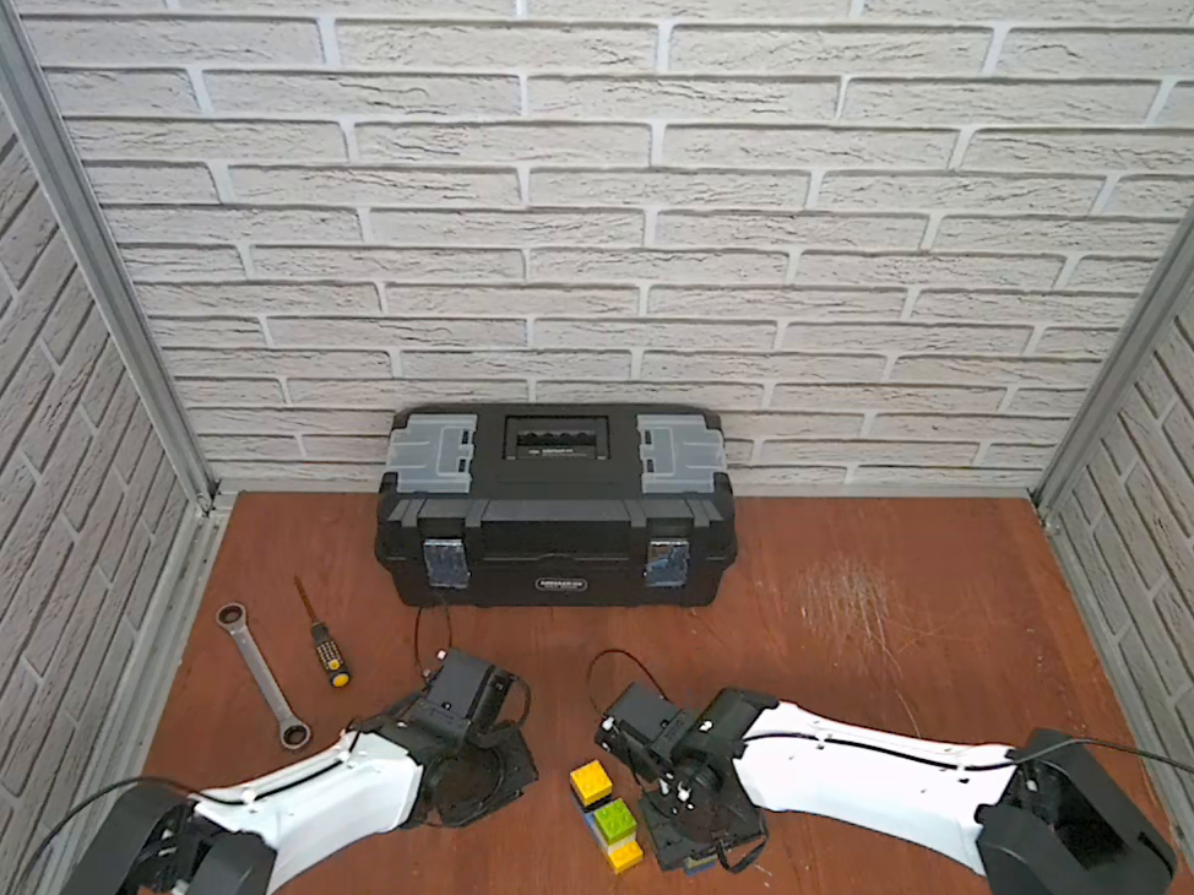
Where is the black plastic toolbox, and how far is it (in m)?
(481, 505), 0.970 m
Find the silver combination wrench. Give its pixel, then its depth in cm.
(233, 618), 108.2 cm
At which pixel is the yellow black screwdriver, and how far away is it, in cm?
(340, 673), 102.0 cm
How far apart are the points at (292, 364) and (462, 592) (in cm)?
37.3
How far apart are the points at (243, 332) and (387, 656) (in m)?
0.435
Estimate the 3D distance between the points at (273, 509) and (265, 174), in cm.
44.2
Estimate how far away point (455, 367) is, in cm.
111.9
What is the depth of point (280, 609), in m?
1.099
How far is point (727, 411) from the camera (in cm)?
116.4
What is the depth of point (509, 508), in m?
0.971
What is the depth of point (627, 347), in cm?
110.3
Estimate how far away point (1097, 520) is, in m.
1.169
